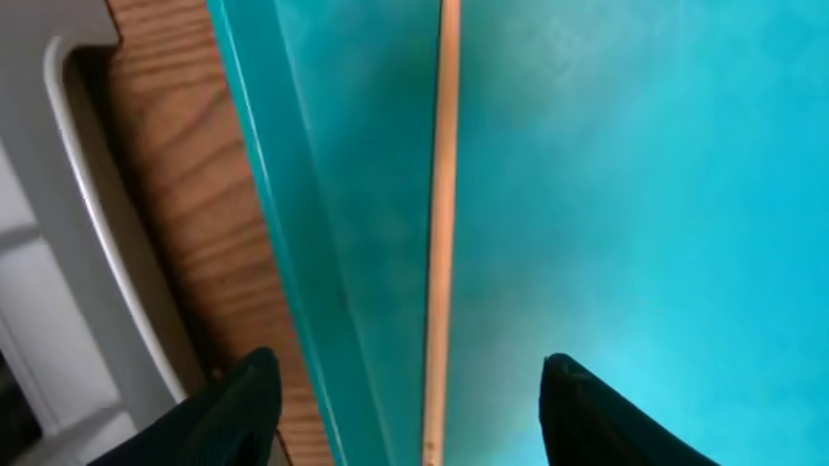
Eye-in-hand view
Could you work out the full three-part move from my fingertips to the teal tray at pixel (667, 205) in centimeters? Count left and down and forward as positive. -> [-8.2, -0.7, 6.4]
How would the gripper need to translate, in its own coordinates, for its tips to touch the chopstick in centimeters? Count left and down and forward as positive. -> [-1.2, -4.5, 7.8]
